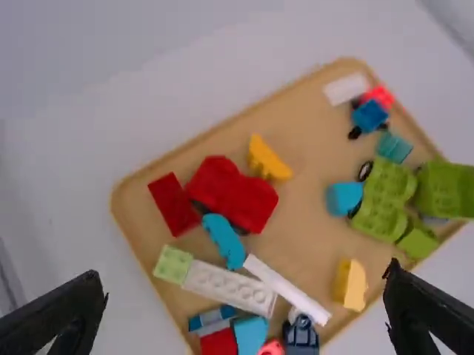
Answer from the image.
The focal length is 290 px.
Query: Can u tell how long the blue block seen at (x=223, y=234) is
(Unit: centimeters)
Result: 6 cm.
Query: The blue block seen at (x=223, y=234) width, in centimeters?
Result: 2 cm.
Query: The blue block seen at (x=223, y=234) and the yellow block seen at (x=265, y=163): distance, in centimeters?
Result: 9 cm.
Query: The yellow block seen at (x=265, y=163), length end to end, in centimeters?
Result: 5 cm.
